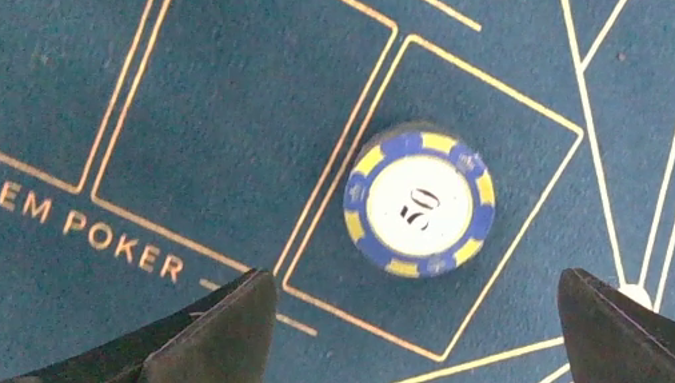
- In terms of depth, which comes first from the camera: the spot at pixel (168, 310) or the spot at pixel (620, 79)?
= spot at pixel (620, 79)
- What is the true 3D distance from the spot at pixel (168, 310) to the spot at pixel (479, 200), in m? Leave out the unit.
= 0.109
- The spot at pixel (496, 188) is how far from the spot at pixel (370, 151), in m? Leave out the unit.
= 0.047
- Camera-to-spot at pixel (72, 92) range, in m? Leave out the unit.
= 0.178
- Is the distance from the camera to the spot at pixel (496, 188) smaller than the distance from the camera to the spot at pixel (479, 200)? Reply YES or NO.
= NO
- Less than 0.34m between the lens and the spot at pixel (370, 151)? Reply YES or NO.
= YES
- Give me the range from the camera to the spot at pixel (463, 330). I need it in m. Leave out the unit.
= 0.186
